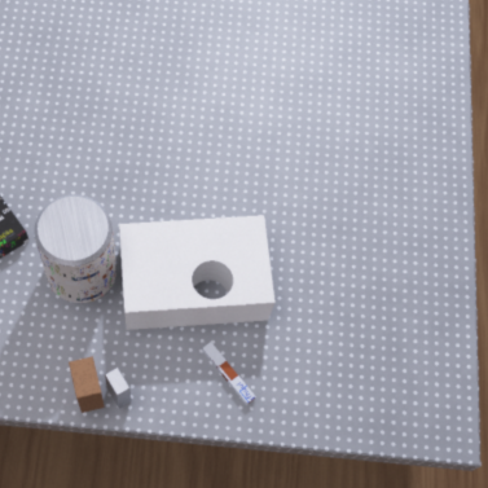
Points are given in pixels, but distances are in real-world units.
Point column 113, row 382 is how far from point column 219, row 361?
12.0 centimetres

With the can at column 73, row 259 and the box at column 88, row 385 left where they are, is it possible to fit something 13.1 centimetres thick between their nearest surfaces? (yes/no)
no

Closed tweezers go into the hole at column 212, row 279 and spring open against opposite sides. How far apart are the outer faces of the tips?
4.2 centimetres

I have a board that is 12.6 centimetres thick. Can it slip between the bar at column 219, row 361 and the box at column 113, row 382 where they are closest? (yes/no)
no

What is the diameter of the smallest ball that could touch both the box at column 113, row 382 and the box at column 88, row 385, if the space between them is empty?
0.7 centimetres

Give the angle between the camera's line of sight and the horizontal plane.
65 deg

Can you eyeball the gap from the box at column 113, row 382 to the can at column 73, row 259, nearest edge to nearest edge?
9.0 centimetres

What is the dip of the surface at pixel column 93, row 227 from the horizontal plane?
0 deg

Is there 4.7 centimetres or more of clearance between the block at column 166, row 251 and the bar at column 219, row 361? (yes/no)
no

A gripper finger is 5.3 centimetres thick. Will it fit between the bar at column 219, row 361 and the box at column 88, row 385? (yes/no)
yes

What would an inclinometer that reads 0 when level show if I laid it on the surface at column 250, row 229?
0 deg

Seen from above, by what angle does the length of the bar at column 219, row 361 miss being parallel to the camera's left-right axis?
51 deg

